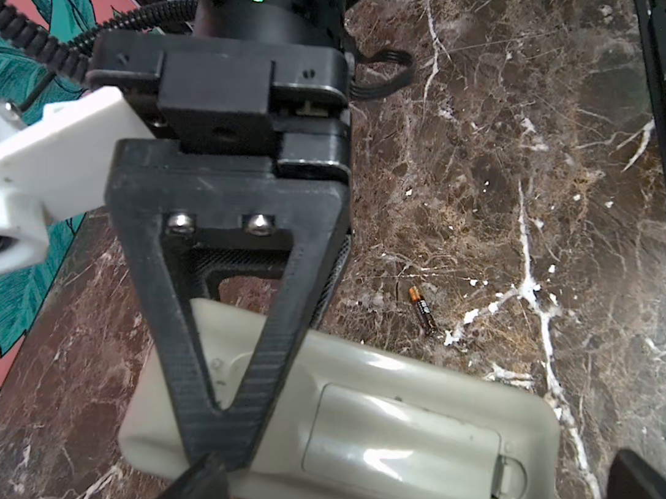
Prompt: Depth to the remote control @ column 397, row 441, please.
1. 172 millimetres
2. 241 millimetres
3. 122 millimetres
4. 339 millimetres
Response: 3. 122 millimetres

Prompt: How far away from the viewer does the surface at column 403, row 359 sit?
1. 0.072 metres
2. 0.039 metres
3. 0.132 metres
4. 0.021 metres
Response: 3. 0.132 metres

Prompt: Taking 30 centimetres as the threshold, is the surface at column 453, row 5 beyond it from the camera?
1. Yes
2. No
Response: 1. Yes

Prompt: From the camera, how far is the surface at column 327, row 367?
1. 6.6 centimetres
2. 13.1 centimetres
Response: 2. 13.1 centimetres

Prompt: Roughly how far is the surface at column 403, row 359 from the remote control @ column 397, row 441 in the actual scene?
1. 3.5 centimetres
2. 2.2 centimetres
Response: 2. 2.2 centimetres

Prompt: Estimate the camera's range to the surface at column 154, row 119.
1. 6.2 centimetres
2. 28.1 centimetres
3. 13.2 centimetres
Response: 3. 13.2 centimetres

